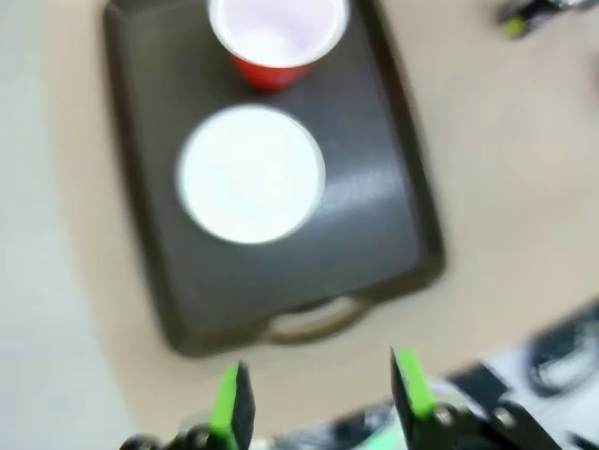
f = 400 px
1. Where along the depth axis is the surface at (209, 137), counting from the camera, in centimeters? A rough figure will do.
33 centimeters, roughly.
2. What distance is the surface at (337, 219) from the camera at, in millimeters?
411 millimeters.
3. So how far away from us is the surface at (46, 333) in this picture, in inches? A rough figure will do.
Roughly 14 inches.
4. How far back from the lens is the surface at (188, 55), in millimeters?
Its depth is about 378 millimeters.
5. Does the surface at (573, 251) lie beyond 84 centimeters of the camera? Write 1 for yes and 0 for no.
0
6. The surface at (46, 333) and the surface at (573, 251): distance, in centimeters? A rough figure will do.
The distance is about 70 centimeters.
